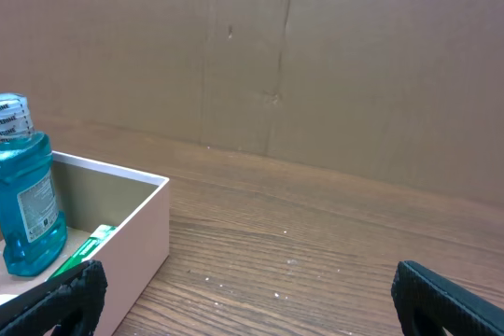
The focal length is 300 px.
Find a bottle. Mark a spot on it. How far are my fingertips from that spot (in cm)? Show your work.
Where the fingertips would meet: at (244, 278), depth ≈ 9.5 cm
Bottle: at (14, 163), depth ≈ 25.4 cm
Ahead = object depth - fingertip depth = 25.4 - 9.5 = 15.9 cm
Right of the fingertips ≈ -19.5 cm
Down from the fingertips ≈ -3.7 cm
Total distance = sqrt(ahead^2 + right^2 + down^2) = sqrt(15.9^2 + (-19.5)^2 + (-3.7)^2) = 25.4 cm
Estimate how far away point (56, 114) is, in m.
0.727
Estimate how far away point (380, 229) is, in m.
0.450
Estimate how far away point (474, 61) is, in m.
0.480
